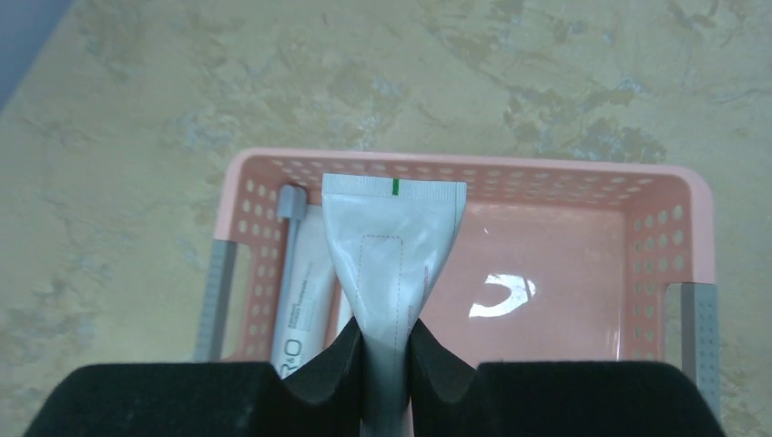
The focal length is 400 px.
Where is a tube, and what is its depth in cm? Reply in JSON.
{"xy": [299, 332], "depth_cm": 29.5}
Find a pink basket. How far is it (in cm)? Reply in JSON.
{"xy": [585, 232], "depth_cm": 30.1}
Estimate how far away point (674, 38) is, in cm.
31.7
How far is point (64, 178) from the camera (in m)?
0.393
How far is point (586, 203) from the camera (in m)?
0.296
